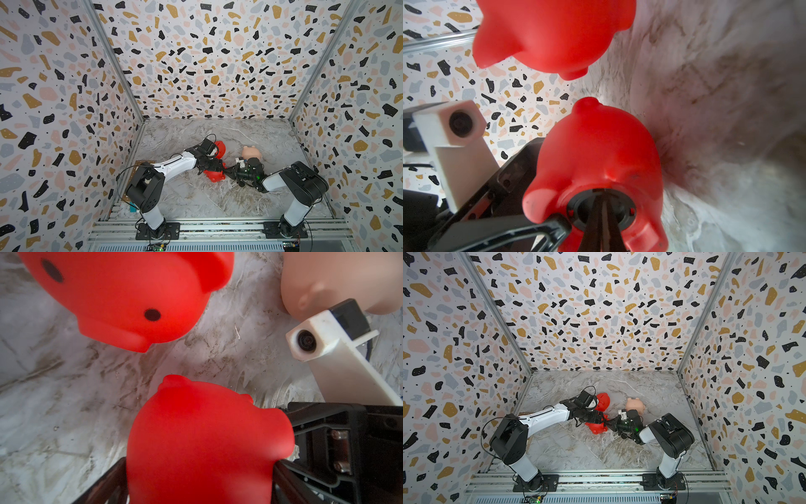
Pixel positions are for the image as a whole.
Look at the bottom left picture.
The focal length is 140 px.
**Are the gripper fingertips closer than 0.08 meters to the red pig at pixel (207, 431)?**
yep

